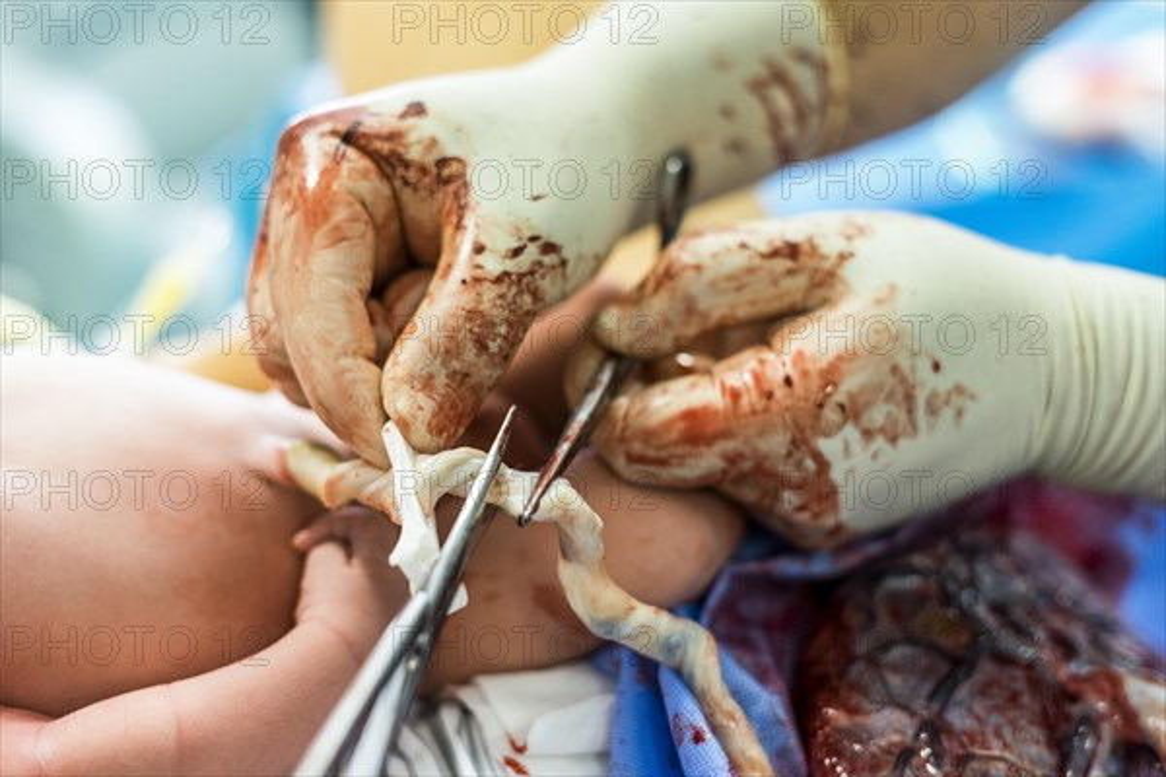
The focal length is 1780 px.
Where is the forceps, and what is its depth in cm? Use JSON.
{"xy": [613, 364], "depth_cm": 38.1}
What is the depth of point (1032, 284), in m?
0.39
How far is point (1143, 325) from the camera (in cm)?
39.3
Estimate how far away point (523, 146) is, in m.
0.37
